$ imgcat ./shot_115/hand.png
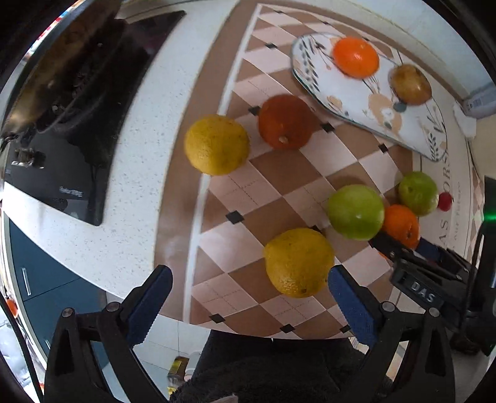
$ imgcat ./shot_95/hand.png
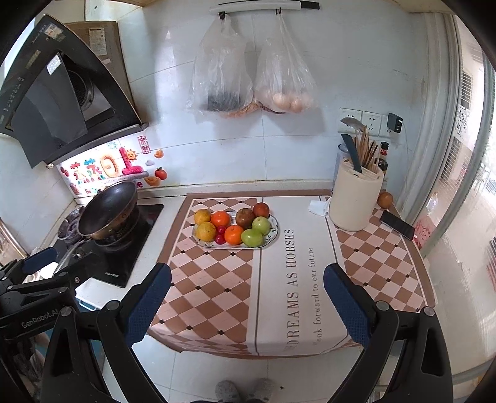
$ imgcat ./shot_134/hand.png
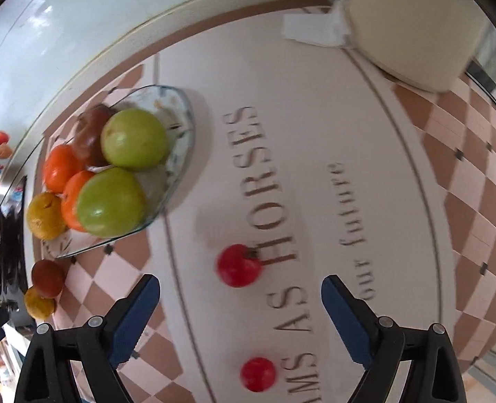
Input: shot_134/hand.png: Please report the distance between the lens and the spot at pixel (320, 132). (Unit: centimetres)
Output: 16.8 centimetres
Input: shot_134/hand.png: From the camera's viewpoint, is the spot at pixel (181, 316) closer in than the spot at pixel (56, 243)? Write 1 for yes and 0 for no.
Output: 1
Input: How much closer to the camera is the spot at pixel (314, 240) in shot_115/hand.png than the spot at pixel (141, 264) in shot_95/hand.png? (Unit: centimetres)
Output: 42.0 centimetres
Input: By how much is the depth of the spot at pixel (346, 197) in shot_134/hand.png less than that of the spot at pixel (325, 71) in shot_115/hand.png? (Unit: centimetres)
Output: 2.9 centimetres
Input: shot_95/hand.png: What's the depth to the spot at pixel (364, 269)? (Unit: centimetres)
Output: 46.8 centimetres
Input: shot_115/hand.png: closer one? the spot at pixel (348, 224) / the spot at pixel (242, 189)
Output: the spot at pixel (348, 224)
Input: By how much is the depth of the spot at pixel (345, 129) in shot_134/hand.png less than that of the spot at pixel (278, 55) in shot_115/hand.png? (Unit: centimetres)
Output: 2.7 centimetres
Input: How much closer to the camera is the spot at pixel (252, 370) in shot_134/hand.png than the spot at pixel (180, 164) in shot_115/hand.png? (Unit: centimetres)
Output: 7.0 centimetres
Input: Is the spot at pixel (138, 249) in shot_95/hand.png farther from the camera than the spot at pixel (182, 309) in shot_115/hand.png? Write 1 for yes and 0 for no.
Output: 1
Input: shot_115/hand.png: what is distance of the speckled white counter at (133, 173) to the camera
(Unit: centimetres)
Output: 19.3 centimetres
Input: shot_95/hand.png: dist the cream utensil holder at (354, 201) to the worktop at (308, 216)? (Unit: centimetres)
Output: 18.3 centimetres
